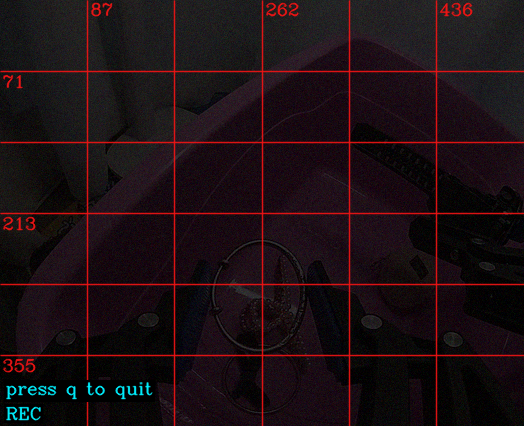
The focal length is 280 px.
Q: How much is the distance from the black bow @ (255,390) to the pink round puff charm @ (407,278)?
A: approximately 18.5 centimetres
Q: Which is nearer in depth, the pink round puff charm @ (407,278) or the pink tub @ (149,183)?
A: the pink tub
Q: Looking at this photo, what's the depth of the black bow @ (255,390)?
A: approximately 21.6 centimetres
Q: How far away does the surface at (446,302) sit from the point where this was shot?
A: approximately 23.4 centimetres
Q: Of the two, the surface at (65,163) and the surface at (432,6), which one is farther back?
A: the surface at (65,163)
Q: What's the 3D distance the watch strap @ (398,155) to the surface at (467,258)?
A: approximately 10.1 centimetres
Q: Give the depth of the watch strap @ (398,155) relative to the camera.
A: approximately 17.9 centimetres
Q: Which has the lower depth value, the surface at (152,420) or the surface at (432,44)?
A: the surface at (152,420)
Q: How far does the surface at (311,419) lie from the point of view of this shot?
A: approximately 21.3 centimetres
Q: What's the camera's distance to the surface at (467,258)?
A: approximately 9.8 centimetres
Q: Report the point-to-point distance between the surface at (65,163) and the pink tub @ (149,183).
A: approximately 21.6 centimetres
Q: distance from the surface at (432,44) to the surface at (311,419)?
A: approximately 37.2 centimetres
